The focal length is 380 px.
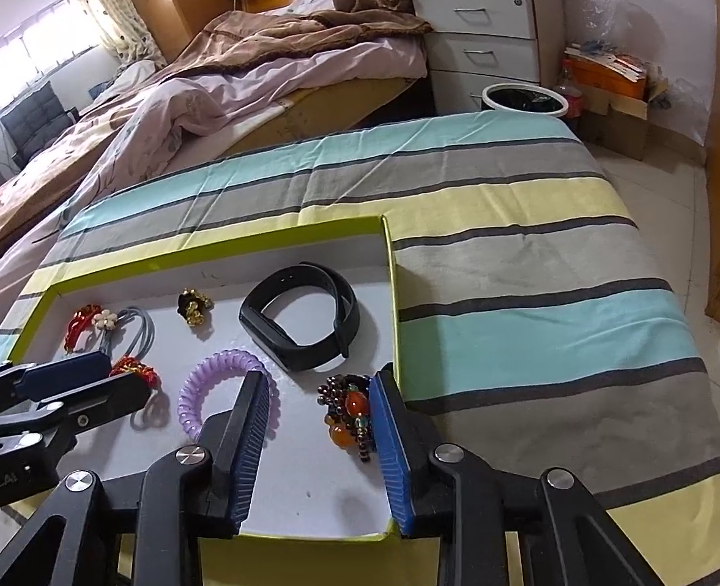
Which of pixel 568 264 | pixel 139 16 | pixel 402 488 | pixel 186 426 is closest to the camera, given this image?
pixel 402 488

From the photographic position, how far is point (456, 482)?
0.07 metres

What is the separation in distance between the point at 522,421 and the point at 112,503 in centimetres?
14.3

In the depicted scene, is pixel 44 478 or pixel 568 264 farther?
pixel 568 264

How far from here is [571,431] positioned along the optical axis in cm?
12.9

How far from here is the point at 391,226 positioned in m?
0.23

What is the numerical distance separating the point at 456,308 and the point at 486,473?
11.7 cm

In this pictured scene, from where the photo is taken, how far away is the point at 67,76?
1.77 meters

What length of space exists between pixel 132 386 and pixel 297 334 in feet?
0.29

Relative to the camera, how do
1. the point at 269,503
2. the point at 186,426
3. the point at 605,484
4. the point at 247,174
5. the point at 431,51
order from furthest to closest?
the point at 431,51 → the point at 247,174 → the point at 186,426 → the point at 269,503 → the point at 605,484

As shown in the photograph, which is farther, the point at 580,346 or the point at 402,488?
the point at 580,346

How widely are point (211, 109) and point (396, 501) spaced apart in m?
0.89

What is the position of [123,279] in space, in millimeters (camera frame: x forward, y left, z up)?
(231, 168, 9)

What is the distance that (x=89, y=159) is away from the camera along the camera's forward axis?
2.402 ft

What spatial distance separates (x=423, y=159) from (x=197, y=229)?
0.628 feet

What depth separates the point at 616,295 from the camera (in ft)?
0.53

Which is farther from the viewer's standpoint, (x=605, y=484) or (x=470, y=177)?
(x=470, y=177)

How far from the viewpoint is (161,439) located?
163 mm

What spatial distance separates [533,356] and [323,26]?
51.79 inches

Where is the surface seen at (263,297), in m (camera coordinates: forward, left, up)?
(0.201, 0.052, -0.003)

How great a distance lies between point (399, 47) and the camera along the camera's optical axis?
0.95m

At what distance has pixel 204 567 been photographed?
119 mm

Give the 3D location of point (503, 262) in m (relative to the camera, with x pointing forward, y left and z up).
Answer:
(0.195, -0.078, 0.016)
